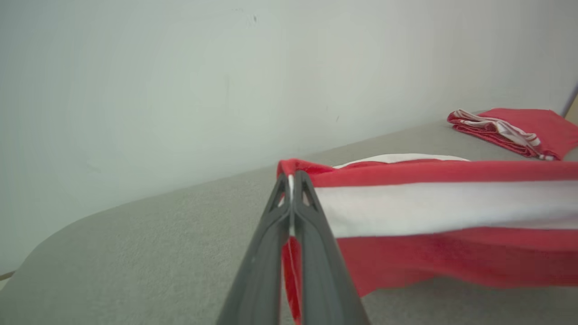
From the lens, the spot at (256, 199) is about 298 mm away.
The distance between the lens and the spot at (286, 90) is 490 mm.
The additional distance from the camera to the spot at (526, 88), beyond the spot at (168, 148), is 306 mm.
